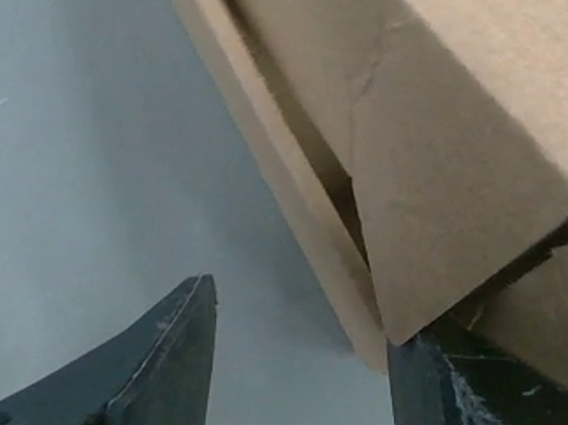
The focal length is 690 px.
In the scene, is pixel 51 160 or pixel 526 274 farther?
pixel 51 160

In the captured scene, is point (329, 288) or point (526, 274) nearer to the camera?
point (526, 274)

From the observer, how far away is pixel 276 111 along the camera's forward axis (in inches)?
6.31

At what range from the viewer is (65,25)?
0.21m

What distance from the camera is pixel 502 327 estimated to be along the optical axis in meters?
0.11

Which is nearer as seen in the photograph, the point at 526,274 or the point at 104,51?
the point at 526,274

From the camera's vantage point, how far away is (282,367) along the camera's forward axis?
0.21 meters

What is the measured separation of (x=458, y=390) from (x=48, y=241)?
0.493 feet

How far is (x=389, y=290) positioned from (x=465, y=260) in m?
0.03

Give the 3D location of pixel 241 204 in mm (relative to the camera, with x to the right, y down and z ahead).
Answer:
(-13, -2, 212)

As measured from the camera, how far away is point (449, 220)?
0.363 ft

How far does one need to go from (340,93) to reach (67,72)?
0.11m

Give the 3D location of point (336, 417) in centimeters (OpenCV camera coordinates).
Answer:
(1.6, 6.2, 20.7)

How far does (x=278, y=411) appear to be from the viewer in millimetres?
205

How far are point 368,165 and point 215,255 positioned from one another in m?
0.09

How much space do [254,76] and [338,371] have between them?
96mm

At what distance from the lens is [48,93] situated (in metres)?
0.21

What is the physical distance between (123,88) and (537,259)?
0.490ft

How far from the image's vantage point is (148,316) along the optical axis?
0.391 ft

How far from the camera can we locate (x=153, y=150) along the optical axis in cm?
21.1

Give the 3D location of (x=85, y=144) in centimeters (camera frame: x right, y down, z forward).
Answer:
(-6.0, -2.1, 20.9)
